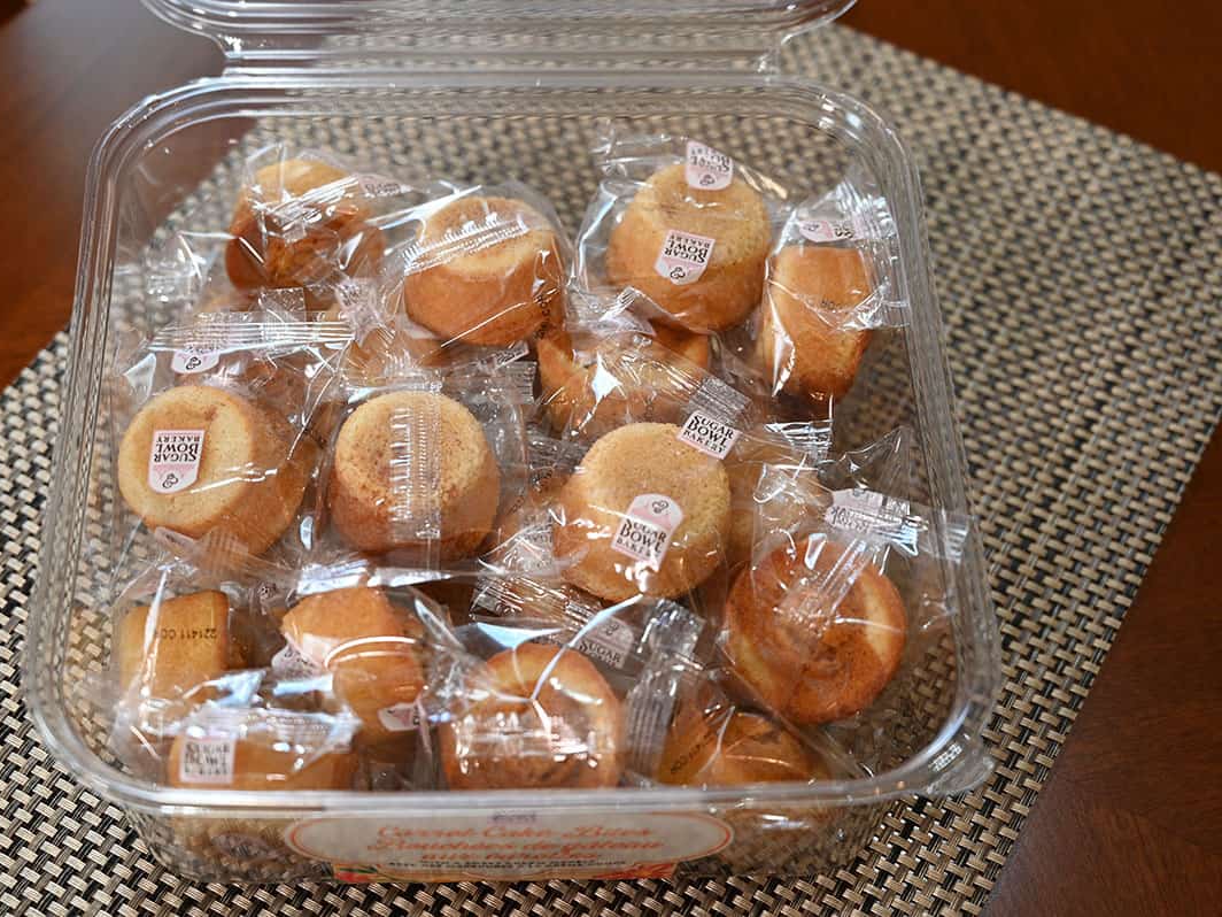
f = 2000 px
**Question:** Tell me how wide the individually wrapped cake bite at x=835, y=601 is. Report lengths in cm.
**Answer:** 5.5 cm

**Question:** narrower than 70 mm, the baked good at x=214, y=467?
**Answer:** yep

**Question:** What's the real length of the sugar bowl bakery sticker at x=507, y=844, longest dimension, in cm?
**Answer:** 11.1 cm

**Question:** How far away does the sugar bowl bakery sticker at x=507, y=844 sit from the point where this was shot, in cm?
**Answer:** 50.0 cm

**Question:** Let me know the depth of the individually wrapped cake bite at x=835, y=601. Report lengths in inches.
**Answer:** 20.7 in

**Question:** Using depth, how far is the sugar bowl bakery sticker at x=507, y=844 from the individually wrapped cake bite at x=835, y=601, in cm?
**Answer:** 10.7 cm

